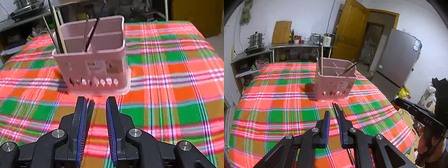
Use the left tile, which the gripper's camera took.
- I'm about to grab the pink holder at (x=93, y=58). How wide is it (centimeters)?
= 14.3
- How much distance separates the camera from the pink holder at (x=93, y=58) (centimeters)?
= 30.7
